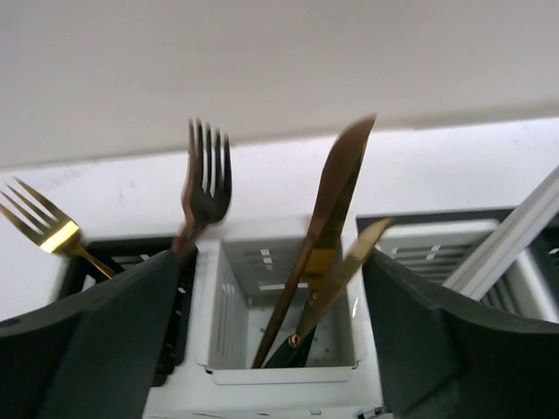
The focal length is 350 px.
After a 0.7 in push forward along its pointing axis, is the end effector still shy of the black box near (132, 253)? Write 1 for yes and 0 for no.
1
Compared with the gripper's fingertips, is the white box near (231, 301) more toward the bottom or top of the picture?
The white box near (231, 301) is closer to the bottom edge than the gripper's fingertips.
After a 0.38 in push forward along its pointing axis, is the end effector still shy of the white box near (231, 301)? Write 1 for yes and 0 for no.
1
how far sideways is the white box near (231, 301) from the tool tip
2.8 cm left, roughly.
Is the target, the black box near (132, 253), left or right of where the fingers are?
I'd say left.
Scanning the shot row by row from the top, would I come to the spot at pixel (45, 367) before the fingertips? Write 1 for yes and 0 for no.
0.
